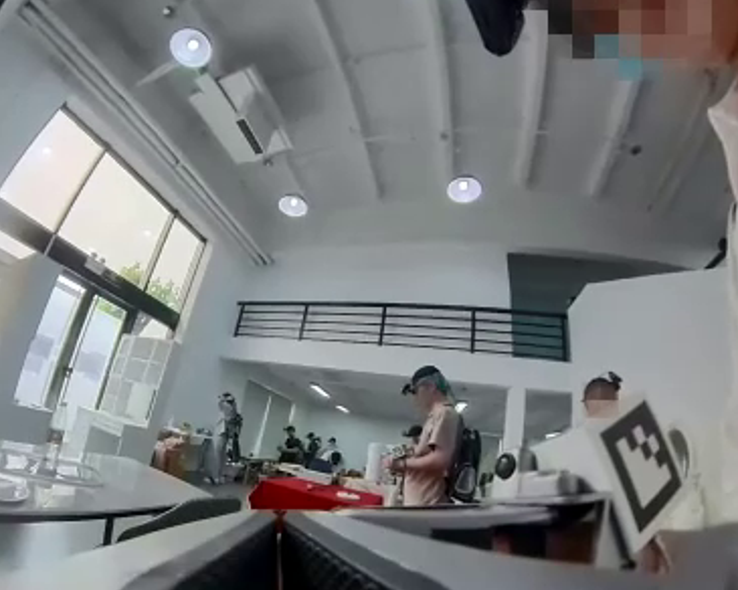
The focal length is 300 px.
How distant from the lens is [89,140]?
313.0cm

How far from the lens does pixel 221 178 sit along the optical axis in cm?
544.0

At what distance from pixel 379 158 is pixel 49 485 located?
247.90 inches

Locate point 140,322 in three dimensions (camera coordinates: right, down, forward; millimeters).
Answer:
(-3585, 315, 3954)

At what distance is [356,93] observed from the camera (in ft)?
15.75

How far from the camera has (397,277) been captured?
19.416 feet

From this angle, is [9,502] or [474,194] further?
[474,194]

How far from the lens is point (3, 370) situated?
107.0cm

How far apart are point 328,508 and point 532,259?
18.341 feet

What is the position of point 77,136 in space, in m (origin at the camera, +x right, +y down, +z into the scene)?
(-3.797, -2.544, 2.924)

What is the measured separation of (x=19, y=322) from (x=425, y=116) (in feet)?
19.81

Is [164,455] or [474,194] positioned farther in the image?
[474,194]

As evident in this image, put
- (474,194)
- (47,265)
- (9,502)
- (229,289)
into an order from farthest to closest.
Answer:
(229,289), (474,194), (47,265), (9,502)

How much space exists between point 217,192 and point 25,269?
13.828ft

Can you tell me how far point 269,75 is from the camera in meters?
4.42

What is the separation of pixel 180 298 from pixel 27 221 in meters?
2.93

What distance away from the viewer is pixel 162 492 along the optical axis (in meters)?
0.79

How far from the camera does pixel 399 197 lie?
258.09 inches

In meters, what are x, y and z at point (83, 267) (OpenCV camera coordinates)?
(-3.736, -0.569, 3.001)

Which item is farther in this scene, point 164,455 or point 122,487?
point 164,455

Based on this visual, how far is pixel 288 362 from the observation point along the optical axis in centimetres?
509.5

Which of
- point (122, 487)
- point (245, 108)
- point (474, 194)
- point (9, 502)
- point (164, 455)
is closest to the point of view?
point (9, 502)

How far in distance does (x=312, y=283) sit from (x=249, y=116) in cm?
331.8
